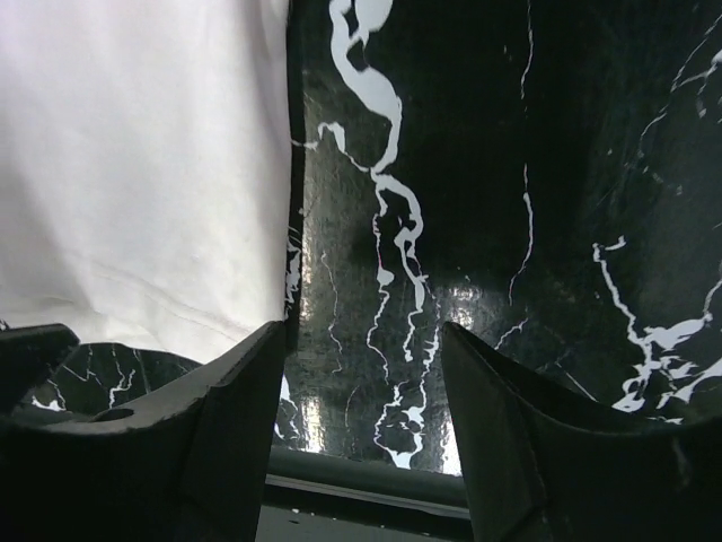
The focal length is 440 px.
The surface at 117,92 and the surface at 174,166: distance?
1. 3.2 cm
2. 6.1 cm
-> 1
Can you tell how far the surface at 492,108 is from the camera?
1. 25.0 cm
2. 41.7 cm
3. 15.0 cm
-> 3
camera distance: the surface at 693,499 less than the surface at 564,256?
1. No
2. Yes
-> 2
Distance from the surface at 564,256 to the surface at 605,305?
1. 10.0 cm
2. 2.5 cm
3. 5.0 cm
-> 2
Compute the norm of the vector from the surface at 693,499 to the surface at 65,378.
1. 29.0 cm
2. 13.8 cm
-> 1
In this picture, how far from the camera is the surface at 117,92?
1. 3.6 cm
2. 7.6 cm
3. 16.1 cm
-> 3
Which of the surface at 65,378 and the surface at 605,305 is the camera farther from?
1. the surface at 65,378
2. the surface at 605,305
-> 1
